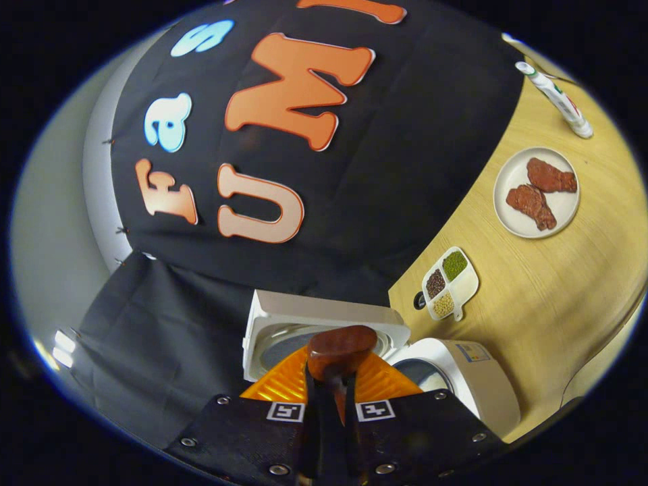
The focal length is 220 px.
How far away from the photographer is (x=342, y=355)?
8.5cm

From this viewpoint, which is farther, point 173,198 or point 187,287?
point 187,287

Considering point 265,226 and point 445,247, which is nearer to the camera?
point 445,247

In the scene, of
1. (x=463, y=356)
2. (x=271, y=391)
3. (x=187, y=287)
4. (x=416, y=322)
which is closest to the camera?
(x=271, y=391)

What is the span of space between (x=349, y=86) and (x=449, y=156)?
34.3 cm

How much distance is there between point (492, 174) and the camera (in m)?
0.409

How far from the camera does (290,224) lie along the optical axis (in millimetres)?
719

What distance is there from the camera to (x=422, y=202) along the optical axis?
621 mm

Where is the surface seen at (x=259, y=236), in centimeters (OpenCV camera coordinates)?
(-23.4, -2.7, 76.4)

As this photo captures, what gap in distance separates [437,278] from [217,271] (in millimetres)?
908

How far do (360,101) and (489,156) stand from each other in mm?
418

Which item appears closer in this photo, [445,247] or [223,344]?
[445,247]

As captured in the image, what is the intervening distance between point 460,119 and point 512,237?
37.3 cm

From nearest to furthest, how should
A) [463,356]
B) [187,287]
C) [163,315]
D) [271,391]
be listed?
[271,391] < [463,356] < [163,315] < [187,287]

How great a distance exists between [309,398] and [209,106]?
0.699m

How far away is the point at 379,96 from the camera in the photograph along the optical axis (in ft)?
1.324

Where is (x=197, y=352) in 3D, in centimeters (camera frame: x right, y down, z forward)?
(-59.1, 57.1, 75.9)

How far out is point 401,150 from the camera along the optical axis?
0.508 metres

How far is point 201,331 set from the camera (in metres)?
0.844

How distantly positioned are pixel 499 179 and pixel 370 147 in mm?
340

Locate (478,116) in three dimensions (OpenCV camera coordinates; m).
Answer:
(0.420, -0.398, 0.377)

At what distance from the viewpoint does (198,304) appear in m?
0.938

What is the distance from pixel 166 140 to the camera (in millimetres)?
489
